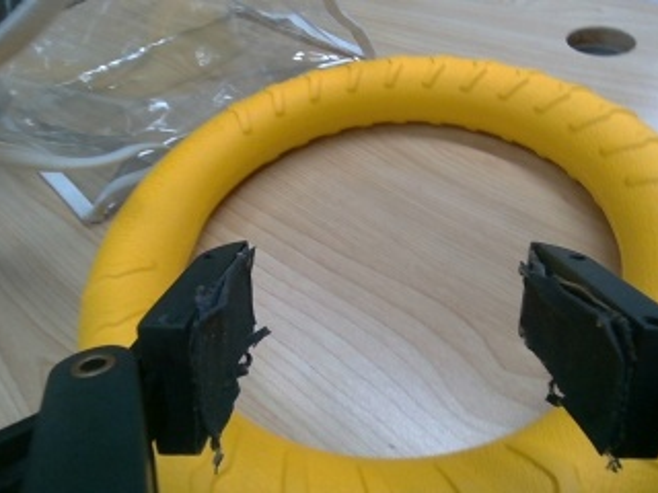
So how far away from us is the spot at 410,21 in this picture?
Approx. 15.7 inches.
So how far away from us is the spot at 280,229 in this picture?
Approx. 9.9 inches.
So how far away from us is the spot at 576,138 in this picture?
Approx. 8.7 inches.
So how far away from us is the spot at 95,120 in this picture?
Approx. 14.2 inches.
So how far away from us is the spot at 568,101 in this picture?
Approx. 9.0 inches.
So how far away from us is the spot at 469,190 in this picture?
Approx. 9.9 inches.
